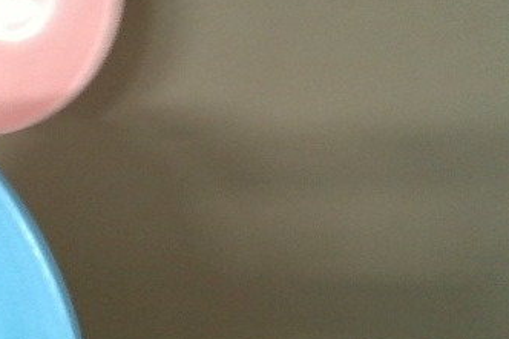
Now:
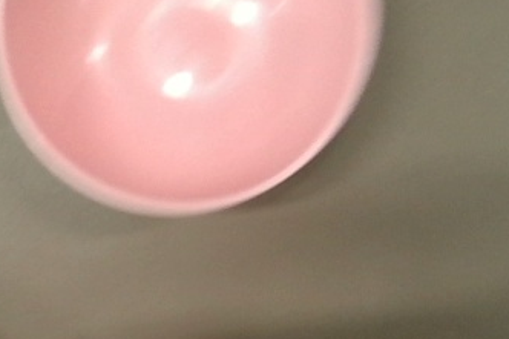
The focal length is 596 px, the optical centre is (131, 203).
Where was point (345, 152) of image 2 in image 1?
[123, 111]
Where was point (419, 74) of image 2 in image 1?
[189, 57]
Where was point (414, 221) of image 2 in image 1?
[166, 175]
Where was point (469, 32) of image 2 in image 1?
[234, 31]
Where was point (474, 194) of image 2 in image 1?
[213, 162]
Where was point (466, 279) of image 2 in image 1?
[196, 227]
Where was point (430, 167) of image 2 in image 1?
[184, 135]
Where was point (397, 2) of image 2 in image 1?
out of view
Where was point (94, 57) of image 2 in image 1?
out of view
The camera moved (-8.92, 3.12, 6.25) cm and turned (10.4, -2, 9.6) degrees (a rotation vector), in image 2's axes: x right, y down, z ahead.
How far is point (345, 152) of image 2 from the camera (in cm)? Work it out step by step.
In image 1: (123, 111)
Lens distortion: small
Corrected for the turn = (123, 111) rotated by (-10.4, 2, -9.6) degrees = (138, 220)
Shift in x = 138 − 345 = -207 px
Pixels from centre = 138 − 131 = 7 px
Depth = (focal length × move right − pixels from centre × move ahead) ÷ shift = (596 × (-8.92) − 7 × 6.25) ÷ (-207) = (-5316.32 − 43.75) ÷ (-207) = -5360.07 ÷ (-207) = 25.9 cm
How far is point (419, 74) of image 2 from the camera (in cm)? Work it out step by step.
In image 1: (189, 57)
Lens distortion: small
Corrected for the turn = (189, 57) rotated by (-10.4, 2, -9.6) degrees = (192, 158)
Shift in x = 192 − 419 = -227 px
Pixels from centre = 192 − 131 = 61 px
Depth = (focal length × move right − pixels from centre × move ahead) ÷ shift = (596 × (-8.92) − 61 × 6.25) ÷ (-227) = (-5316.32 − 381.25) ÷ (-227) = -5697.57 ÷ (-227) = 25.1 cm
